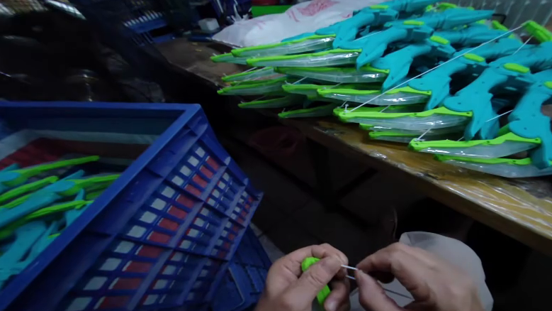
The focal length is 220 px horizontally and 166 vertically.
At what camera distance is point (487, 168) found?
0.959 feet

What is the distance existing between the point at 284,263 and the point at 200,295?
0.454 m

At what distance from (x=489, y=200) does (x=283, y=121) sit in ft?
1.540

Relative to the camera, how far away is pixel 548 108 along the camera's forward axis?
0.415 metres

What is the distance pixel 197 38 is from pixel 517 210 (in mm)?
1394

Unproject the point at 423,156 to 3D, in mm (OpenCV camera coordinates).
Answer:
(270, 3, 376)

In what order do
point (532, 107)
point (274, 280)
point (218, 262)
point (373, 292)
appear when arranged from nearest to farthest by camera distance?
point (373, 292) < point (274, 280) < point (532, 107) < point (218, 262)

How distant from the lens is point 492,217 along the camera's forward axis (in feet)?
0.907

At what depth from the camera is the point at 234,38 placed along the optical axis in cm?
87.8

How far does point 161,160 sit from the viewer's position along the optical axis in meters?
0.396

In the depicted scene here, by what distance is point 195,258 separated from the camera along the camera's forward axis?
18.85 inches

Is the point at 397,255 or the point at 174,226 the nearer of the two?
the point at 397,255

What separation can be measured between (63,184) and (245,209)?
451 mm

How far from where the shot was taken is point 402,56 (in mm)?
409

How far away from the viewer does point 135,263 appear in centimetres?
36.8

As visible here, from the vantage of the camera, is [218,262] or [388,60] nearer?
[388,60]

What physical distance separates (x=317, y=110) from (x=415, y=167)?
273 millimetres

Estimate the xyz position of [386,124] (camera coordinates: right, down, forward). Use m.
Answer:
(0.170, -0.061, 0.330)

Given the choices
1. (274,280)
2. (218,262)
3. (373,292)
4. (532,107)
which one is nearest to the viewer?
(373,292)

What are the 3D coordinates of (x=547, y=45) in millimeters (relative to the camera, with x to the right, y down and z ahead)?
(519, -277, 391)

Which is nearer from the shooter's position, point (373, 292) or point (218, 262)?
point (373, 292)

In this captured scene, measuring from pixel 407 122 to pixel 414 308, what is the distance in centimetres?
29.8

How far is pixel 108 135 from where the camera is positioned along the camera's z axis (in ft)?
2.013
